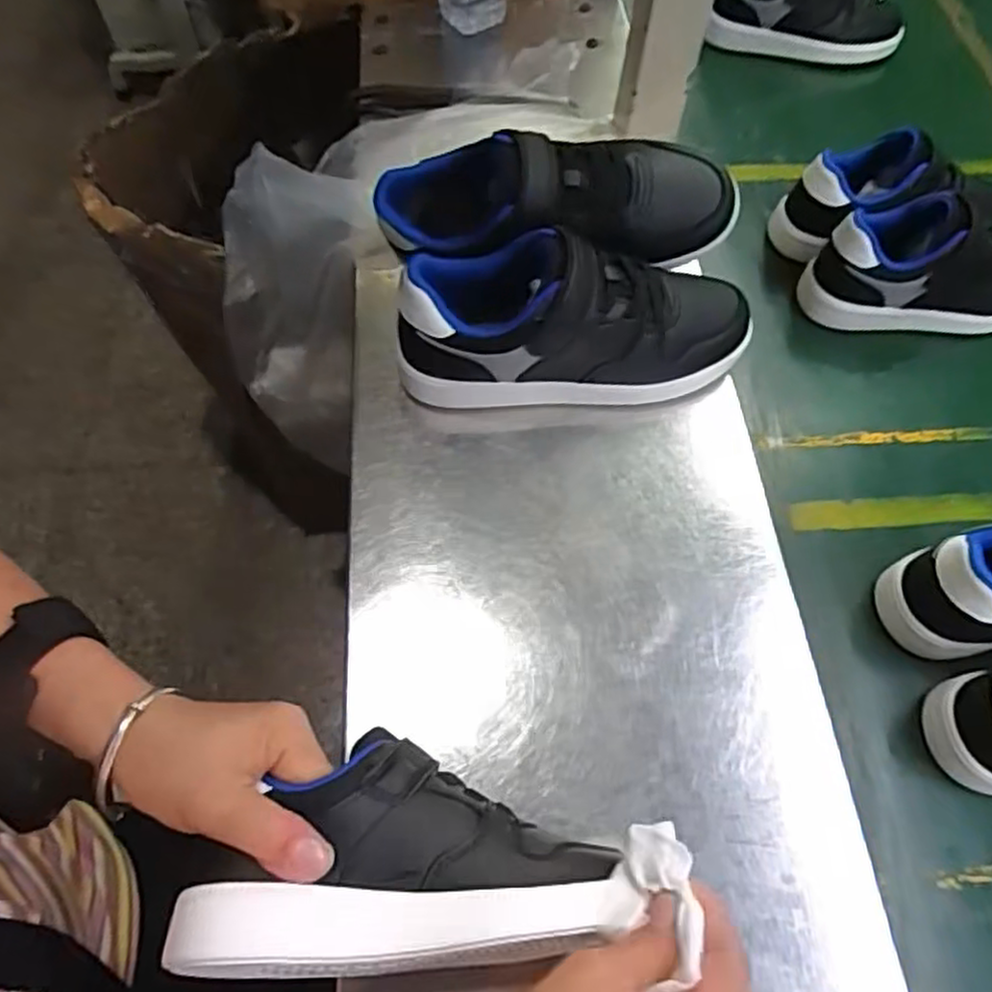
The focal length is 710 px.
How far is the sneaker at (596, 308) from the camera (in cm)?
47.2
